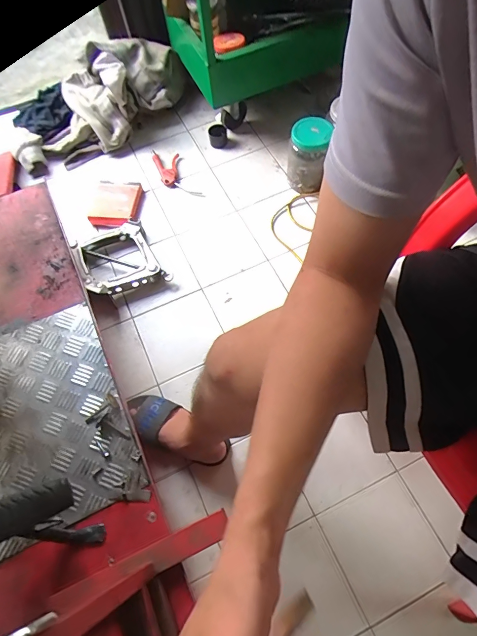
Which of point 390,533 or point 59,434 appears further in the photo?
point 390,533

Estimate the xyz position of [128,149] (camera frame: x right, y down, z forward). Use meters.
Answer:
(-0.341, -0.519, 1.154)

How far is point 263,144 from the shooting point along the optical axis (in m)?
1.136

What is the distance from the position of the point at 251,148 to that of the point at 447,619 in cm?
122.9

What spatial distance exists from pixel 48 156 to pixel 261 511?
1.204 meters

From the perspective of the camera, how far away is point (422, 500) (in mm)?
764

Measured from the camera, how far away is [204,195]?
110.7cm

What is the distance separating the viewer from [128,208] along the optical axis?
1101mm

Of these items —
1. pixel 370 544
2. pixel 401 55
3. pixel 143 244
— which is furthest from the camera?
pixel 143 244

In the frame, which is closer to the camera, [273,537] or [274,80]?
[273,537]

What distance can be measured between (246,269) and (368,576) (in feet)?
2.420

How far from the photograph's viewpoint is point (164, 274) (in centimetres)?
97.5

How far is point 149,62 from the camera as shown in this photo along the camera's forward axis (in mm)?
1064

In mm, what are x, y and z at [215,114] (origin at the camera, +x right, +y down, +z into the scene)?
(-71, -629, 1153)

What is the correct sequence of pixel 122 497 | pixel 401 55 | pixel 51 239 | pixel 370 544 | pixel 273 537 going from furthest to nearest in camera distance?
pixel 51 239
pixel 370 544
pixel 122 497
pixel 273 537
pixel 401 55

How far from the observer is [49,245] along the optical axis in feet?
2.755

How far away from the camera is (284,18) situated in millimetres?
1041

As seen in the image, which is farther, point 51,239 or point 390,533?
point 51,239

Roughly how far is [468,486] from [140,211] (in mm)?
962

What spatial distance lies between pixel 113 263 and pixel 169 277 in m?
0.172

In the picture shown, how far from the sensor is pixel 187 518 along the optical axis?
77.7 centimetres

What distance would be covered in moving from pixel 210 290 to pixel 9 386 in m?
0.503

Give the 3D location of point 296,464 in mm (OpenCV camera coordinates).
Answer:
(43, 111, 282)
